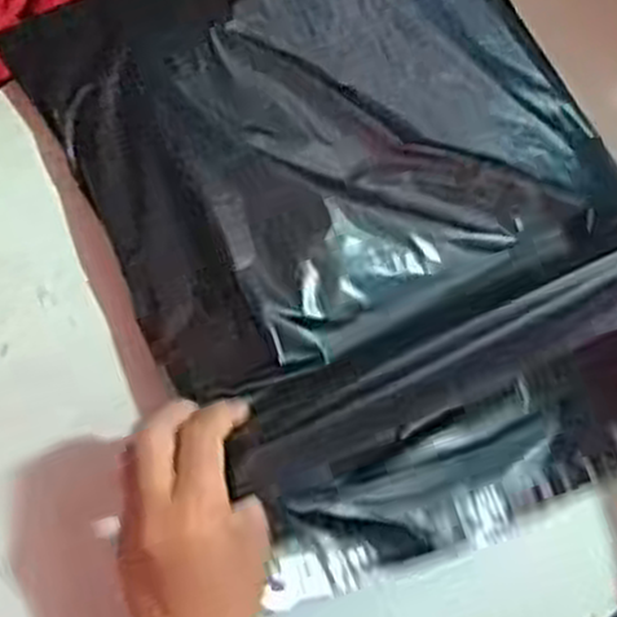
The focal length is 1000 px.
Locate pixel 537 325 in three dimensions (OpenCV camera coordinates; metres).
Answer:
(0.121, 0.008, 0.536)

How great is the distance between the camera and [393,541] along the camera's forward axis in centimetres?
52.7

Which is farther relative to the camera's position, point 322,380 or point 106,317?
point 106,317

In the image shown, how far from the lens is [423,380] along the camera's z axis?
1.743 feet

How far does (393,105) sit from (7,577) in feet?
1.094

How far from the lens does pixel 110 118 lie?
550 millimetres

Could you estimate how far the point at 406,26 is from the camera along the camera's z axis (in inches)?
21.93

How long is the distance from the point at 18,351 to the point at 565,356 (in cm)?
30.7

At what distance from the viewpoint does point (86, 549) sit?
53.9 cm

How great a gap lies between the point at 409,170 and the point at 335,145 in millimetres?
42

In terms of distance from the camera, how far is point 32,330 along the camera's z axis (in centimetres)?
58.1

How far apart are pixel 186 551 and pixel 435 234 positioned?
20.8 cm

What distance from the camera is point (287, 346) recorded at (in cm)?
51.2

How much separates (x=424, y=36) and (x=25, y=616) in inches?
15.17

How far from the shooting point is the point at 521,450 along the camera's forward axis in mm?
537

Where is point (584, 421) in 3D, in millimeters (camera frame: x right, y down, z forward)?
(146, 59, 541)

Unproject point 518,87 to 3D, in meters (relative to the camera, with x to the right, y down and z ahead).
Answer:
(0.118, -0.125, 0.559)

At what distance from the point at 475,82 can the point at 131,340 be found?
0.240 meters

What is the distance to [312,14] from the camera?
55.3 centimetres
